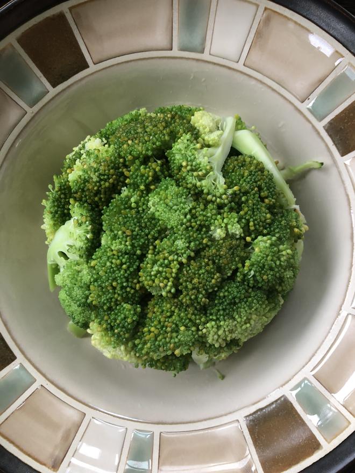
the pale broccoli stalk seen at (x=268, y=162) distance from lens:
309 millimetres
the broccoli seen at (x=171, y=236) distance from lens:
294 millimetres
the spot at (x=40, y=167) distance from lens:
339 millimetres
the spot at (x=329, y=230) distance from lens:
329 millimetres
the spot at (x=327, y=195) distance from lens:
327 millimetres
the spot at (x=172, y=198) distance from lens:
294 millimetres
